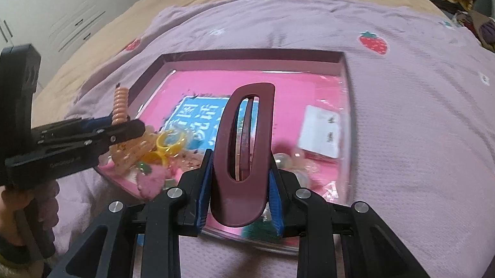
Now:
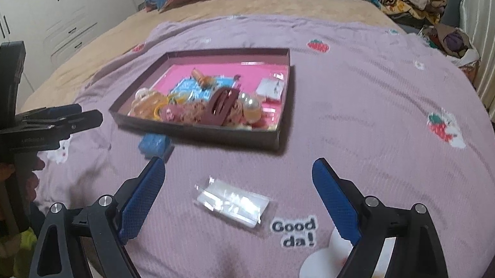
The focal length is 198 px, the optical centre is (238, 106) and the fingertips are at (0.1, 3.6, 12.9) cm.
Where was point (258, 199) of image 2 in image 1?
out of view
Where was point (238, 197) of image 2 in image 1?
out of view
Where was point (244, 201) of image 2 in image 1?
out of view
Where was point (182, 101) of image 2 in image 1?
[177, 149]
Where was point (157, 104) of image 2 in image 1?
[146, 150]
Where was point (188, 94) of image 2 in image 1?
[187, 134]
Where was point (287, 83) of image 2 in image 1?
[349, 119]
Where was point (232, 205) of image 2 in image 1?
out of view
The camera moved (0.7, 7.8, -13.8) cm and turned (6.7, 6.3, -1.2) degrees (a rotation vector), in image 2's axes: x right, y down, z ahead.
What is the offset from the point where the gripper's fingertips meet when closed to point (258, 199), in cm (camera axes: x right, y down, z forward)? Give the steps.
Match in image 1: out of view, so can't triangulate
Estimated depth ≈ 19.3 cm
Right of the camera ≈ 2.2 cm
Down from the camera ≈ 9.9 cm
From the fingertips = (right, down, depth) − fingertips = (2.2, 9.9, 19.3) − (0.1, 3.6, 12.9) = (2.1, 6.3, 6.4) cm
Between the fingers? no
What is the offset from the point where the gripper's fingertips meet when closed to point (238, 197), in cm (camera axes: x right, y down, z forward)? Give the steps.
Match in image 1: out of view, so can't triangulate
Estimated depth ≈ 19.7 cm
Right of the camera ≈ 0.0 cm
Down from the camera ≈ 9.8 cm
From the fingertips = (right, down, depth) − fingertips = (0.0, 9.8, 19.7) − (0.1, 3.6, 12.9) = (-0.1, 6.2, 6.8) cm
Between the fingers? no
